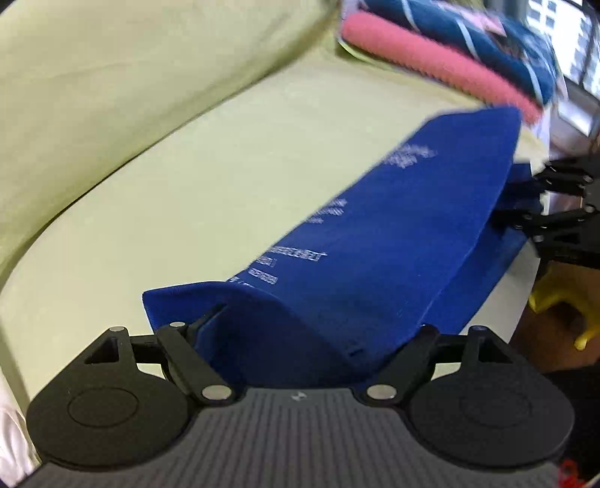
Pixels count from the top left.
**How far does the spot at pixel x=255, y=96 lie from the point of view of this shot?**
18.6 inches.

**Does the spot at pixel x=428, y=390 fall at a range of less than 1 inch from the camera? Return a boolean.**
False

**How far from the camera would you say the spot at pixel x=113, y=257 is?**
11.2 inches.

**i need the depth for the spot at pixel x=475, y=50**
15.0 inches.

